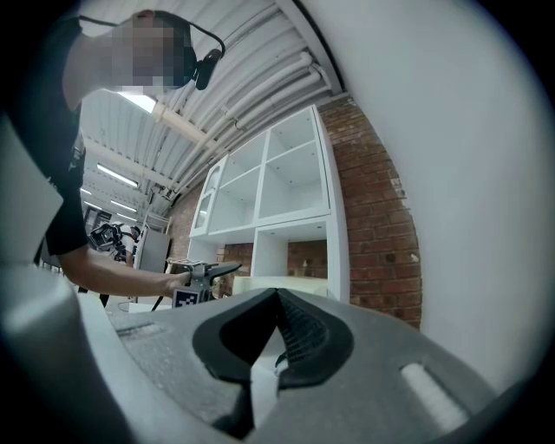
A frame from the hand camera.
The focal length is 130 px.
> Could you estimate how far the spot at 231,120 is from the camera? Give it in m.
1.257 metres
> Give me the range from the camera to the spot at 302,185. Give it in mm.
779 millimetres
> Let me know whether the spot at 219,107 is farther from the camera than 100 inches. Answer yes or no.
No
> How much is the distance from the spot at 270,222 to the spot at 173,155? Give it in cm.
307.5 centimetres
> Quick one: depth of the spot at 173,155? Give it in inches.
84.5 inches
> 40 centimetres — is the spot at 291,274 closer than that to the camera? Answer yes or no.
No
